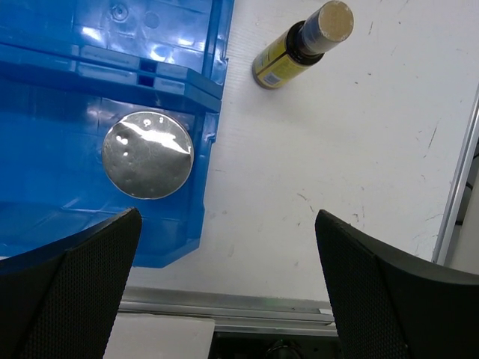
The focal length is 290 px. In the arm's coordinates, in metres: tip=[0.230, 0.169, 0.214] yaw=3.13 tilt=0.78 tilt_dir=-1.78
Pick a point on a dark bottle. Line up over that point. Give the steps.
Dark bottle: pixel (288, 60)
Spot straight below the gripper: (204, 182)
Error right in the picture ≈ 0.071 m
Error up in the picture ≈ 0.111 m
Picture right, in the arm's axes = (cos(yaw), sin(yaw)) = (cos(3.13), sin(3.13)) = (-1.000, 0.012)
Picture up, in the arm's axes = (-sin(yaw), cos(yaw)) = (-0.012, -1.000)
Move = error right * picture right + error up * picture up = 0.071 * (-1.000, 0.012) + 0.111 * (-0.012, -1.000) = (-0.072, -0.110) m
New position = tip + move = (0.230, 0.169) + (-0.072, -0.110) = (0.158, 0.059) m
Length of the move = sqrt((-0.072)^2 + (-0.110)^2) = 0.131 m
Lined up already (within 0.02 m)? 0.131 >= 0.02, so no
